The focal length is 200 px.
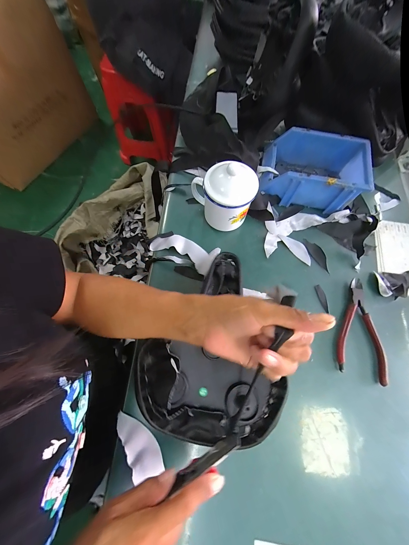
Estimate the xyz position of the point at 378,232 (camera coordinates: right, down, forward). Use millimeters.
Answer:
(335, -77, 383)

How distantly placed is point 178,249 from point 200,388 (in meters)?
0.22

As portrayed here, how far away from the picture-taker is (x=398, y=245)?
37.8 centimetres

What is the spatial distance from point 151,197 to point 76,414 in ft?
2.41

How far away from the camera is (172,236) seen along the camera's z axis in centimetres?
36.6

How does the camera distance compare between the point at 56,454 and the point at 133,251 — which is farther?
the point at 133,251

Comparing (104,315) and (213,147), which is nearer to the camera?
(104,315)

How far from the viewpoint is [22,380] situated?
137 millimetres

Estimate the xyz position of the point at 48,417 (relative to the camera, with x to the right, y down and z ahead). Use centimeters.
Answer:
(-12.3, 11.4, 15.7)

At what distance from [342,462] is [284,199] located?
0.41 m

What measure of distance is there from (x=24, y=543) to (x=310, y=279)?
0.41 metres

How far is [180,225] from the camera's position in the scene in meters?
0.39

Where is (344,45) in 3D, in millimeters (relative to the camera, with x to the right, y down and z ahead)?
(226, -367, 322)

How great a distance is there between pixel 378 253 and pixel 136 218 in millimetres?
807

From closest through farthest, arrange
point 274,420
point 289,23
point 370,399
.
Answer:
point 274,420 → point 370,399 → point 289,23

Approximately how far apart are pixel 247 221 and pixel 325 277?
174 mm

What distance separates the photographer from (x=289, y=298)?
7.28 inches

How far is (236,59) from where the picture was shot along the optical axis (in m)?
0.63

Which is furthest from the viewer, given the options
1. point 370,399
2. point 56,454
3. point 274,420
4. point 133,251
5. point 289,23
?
point 133,251

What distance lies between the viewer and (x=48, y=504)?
14.8cm

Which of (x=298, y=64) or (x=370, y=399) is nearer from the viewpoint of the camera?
(x=370, y=399)

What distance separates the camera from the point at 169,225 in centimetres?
38.9

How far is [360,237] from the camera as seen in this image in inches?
14.07
